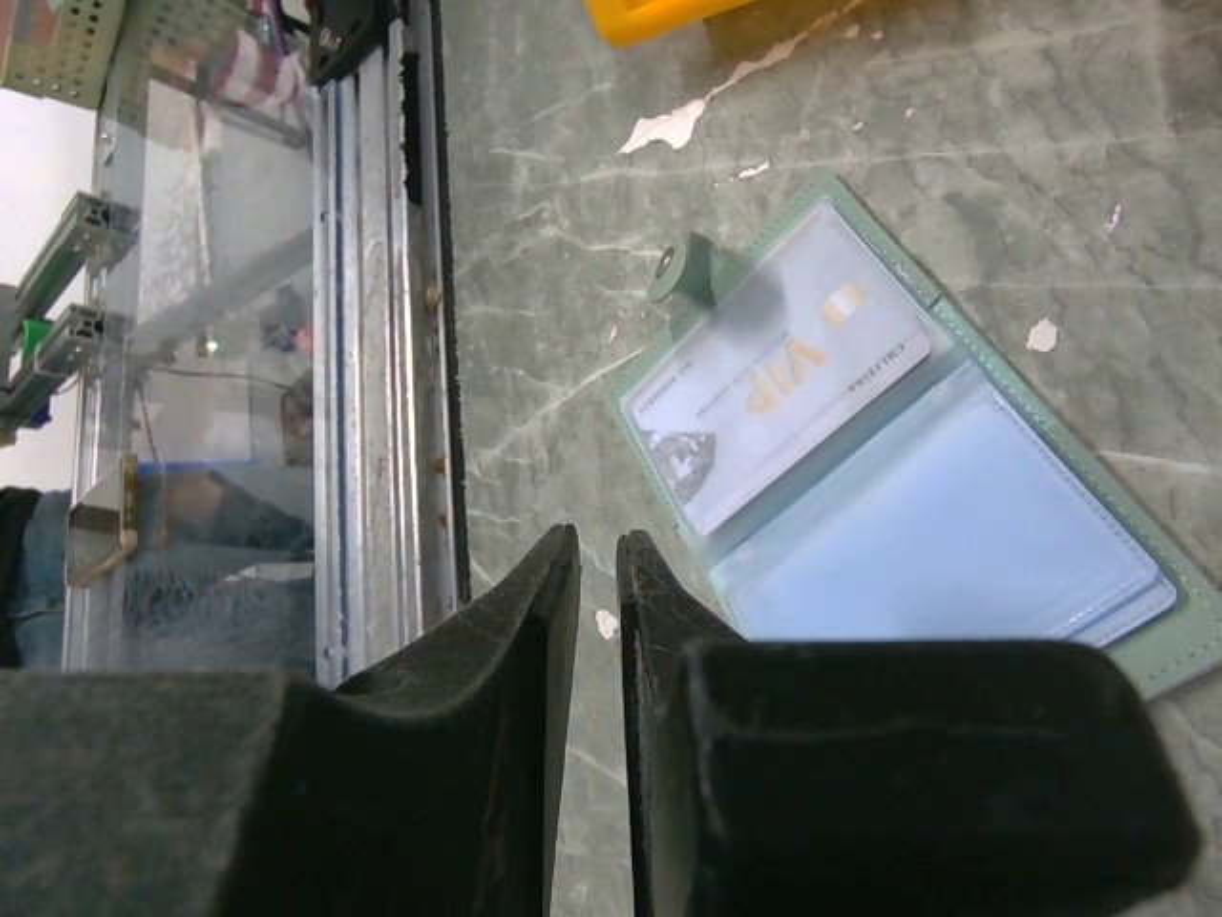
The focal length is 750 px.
Q: Which way does the card holder @ (951,530) have to go in the picture to reach the white credit card? Up or down?
A: up
Q: what sideways direction should the card holder @ (951,530) move in to be centred in the image horizontally?
A: left
